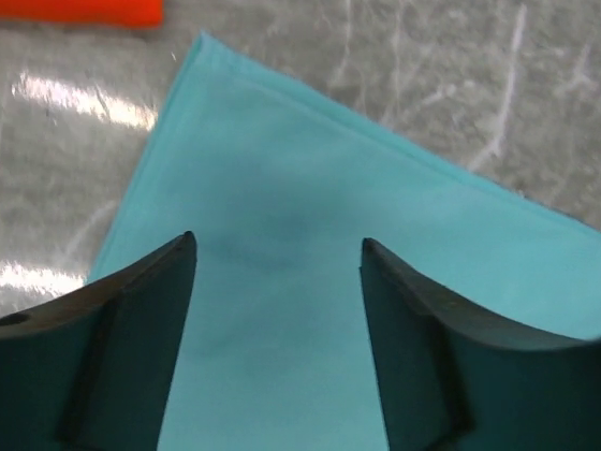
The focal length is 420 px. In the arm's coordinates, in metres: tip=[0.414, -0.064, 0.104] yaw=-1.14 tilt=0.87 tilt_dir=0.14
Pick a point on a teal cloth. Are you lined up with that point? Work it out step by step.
Teal cloth: at (279, 177)
Going straight down, the gripper lands at: (232, 217)
Error right in the image: about 0.027 m
Error up in the image: about 0.022 m
Image right, in the arm's axes = (cos(yaw), sin(yaw)) = (cos(-1.14), sin(-1.14)) = (0.418, -0.909)
Image up, in the arm's axes = (-sin(yaw), cos(yaw)) = (0.909, 0.418)
Move = error right * image right + error up * image up = 0.027 * (0.418, -0.909) + 0.022 * (0.909, 0.418) = (0.031, -0.015) m
Target = tip + move = (0.414, -0.064) + (0.031, -0.015) = (0.445, -0.079) m
Distance to move = sqrt(0.031^2 + (-0.015)^2) = 0.034 m
Lined up (within 0.02 m)? 0.034 >= 0.02, so no
